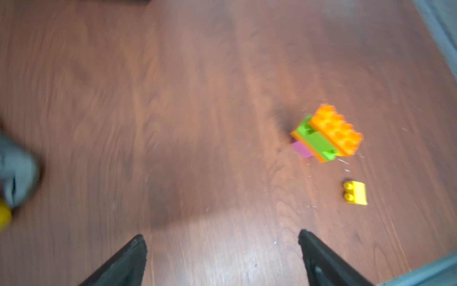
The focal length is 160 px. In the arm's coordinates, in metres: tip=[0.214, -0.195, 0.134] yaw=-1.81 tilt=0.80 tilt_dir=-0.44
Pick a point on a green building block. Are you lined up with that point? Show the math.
Green building block: at (305, 134)
Going straight down, the gripper lands at: (205, 218)
Gap right in the image ≈ 0.146 m
Gap up in the image ≈ 0.111 m
Image right, in the arm's axes = (cos(yaw), sin(yaw)) = (cos(-1.81), sin(-1.81)) = (-0.237, -0.972)
Image up, in the arm's axes = (-sin(yaw), cos(yaw)) = (0.972, -0.237)
Move = gap right × image right + gap up × image up = 0.146 × (-0.237, -0.972) + 0.111 × (0.972, -0.237) = (0.073, -0.168) m
Target = tip + move = (0.214, -0.195) + (0.073, -0.168) = (0.287, -0.363) m
Distance to move = √(0.073² + (-0.168)²) = 0.183 m
Lined up (within 0.02 m)? 0.183 ≥ 0.02, so no
